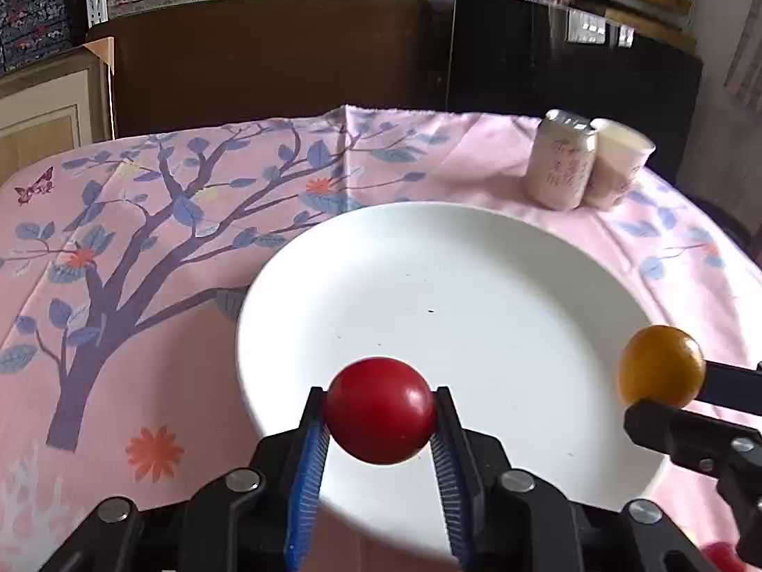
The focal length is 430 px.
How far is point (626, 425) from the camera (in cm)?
13.3
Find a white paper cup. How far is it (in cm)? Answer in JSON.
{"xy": [625, 149], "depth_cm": 35.6}
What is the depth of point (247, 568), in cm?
6.4
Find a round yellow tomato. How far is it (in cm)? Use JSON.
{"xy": [660, 360], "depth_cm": 12.8}
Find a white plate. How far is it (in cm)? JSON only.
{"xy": [505, 316], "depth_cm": 27.8}
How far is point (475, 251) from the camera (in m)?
0.32
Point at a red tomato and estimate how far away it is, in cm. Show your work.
Position in the image: (377, 401)
Endpoints: (325, 410), (434, 410)
Apparent size = 434 - 325 = 109 px
Actual size: about 2.8 cm
Distance from the camera = focal length * actual size / apparent size = 430 * 2.8 / 109 = 11.0 cm
